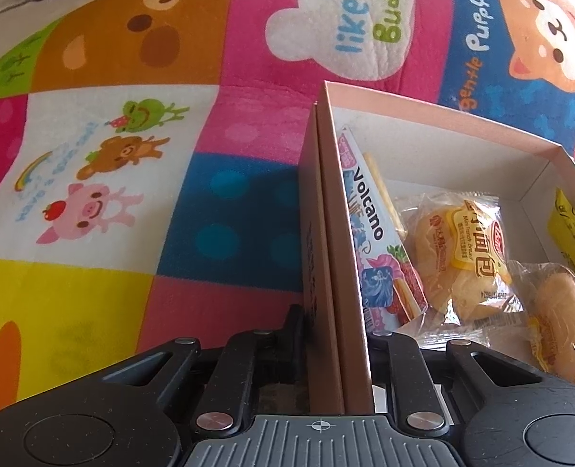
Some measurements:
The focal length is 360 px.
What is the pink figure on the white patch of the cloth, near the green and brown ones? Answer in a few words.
A printed cartoon animal
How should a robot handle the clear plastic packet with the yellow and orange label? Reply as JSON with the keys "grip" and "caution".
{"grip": "Pinch it gently from above", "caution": "Avoid squeezing hard, as the wrapper could tear and the food inside could be crushed"}
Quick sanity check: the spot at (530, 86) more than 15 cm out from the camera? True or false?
True.
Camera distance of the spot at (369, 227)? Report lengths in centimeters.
Along the camera's viewing axis, the spot at (369, 227) is 17.0 cm out.
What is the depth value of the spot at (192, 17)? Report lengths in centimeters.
The spot at (192, 17) sits 26.0 cm from the camera.
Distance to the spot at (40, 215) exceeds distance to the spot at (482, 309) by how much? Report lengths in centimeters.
The depth offset of the spot at (40, 215) relative to the spot at (482, 309) is 4.0 cm.
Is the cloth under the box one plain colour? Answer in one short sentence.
No, it has patches of many bright colours.
